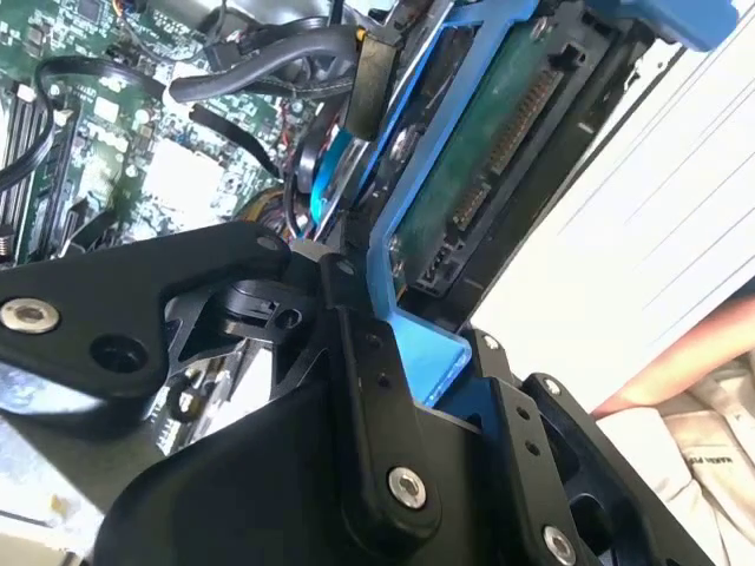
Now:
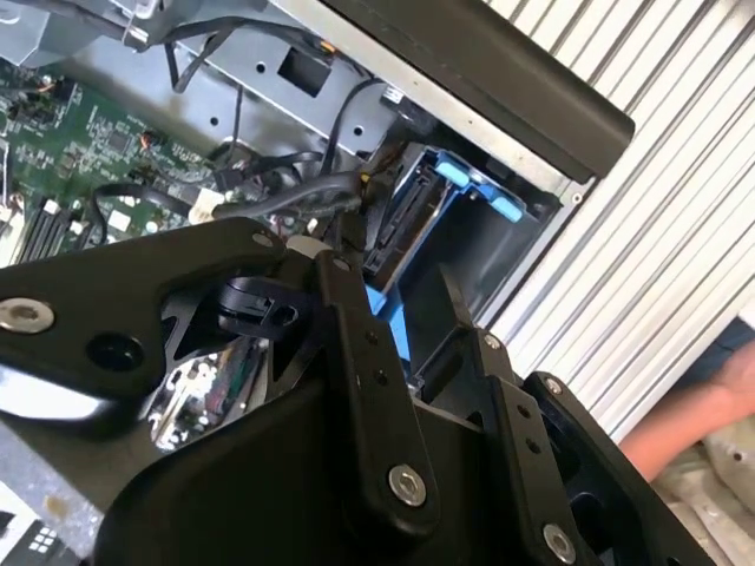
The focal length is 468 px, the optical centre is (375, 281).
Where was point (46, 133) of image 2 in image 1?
[5, 1]
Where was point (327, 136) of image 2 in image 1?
out of view
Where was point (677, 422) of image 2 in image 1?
[723, 331]
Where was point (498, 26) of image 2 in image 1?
out of view
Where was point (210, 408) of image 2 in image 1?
hidden
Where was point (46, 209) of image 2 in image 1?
[20, 95]
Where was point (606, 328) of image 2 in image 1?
[662, 232]
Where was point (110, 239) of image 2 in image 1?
[99, 132]
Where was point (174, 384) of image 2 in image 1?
hidden
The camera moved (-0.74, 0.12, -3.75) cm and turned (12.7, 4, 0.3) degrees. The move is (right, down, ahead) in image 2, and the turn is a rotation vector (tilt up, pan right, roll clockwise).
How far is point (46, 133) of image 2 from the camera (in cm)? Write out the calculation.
Match in image 1: (5, 1)
Lens distortion: small
Corrected for the turn = (5, 1) rotated by (-12.7, -4, -0.3) degrees = (-11, 118)
Shift in x = -11 - 46 = -57 px
Pixels from centre = -11 - 375 = -386 px
Depth = (focal length * move right - pixels from centre * move ahead) / shift = (468 * (-0.74) - (-386) * (-3.75)) / (-57) = (-346.32 - 1447.5) / (-57) = -1793.82 / (-57) = 31.5 cm
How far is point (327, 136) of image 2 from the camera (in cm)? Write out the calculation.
Match in image 1: out of view, so can't triangulate
Depth by eye ~ 26.1 cm
